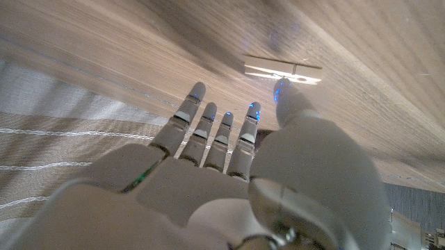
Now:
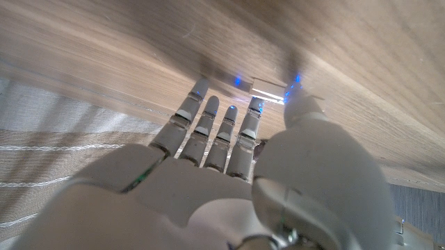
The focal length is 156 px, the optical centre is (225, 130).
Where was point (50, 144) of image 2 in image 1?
[44, 129]
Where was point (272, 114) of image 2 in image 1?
[267, 96]
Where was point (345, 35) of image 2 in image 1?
out of view
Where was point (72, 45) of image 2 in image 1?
[71, 12]
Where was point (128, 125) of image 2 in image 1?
[125, 114]
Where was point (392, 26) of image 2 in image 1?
out of view
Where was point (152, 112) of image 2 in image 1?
[149, 99]
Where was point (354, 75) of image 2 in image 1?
[345, 41]
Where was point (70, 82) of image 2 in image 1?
[67, 61]
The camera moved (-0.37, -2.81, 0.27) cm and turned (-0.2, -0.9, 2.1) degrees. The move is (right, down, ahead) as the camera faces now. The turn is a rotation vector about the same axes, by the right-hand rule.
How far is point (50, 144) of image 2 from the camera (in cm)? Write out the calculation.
Match in image 1: (44, 129)
Lens distortion: small
Corrected for the turn = (44, 129) rotated by (0.2, 0.9, -2.1) degrees = (50, 135)
Shift in y = 135 - 144 = -9 px, too small to triangulate
Depth ~ 51.9 cm
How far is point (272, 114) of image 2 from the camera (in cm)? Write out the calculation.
Match in image 1: (267, 96)
Lens distortion: small
Corrected for the turn = (267, 96) rotated by (0.2, 0.9, -2.1) degrees = (268, 94)
Shift in y = 94 - 114 = -20 px
Pixels from centre = 94 - 130 = -36 px
Depth = (focal length * move down - pixels from centre * move ahead) / shift = (156 * (-2.81) - (-36) * 0.27) / (-20) = (-438.36 - (-9.72)) / (-20) = -428.64 / (-20) = 21.4 cm
